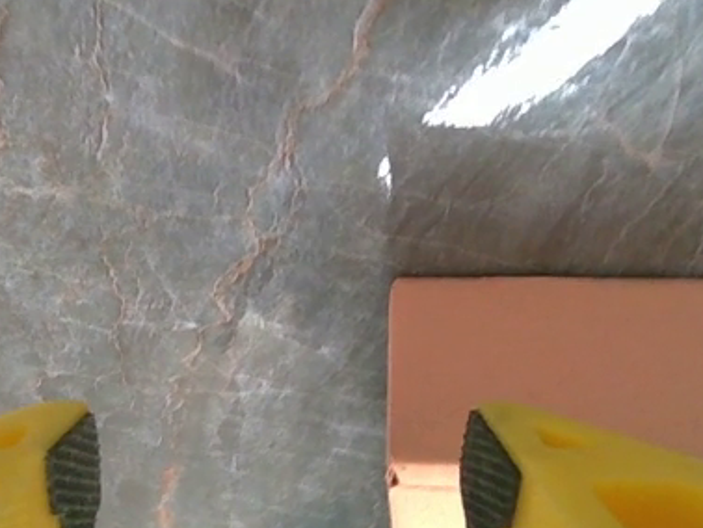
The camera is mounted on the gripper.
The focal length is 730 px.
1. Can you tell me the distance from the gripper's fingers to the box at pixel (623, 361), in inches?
about 2.7 in
